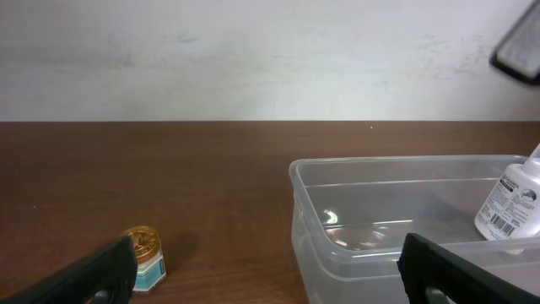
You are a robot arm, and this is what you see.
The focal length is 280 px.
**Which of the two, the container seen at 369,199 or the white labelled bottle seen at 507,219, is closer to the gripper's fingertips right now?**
The container.

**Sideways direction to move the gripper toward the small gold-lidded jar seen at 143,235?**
Left.

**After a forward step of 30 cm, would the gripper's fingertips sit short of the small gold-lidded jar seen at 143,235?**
No.

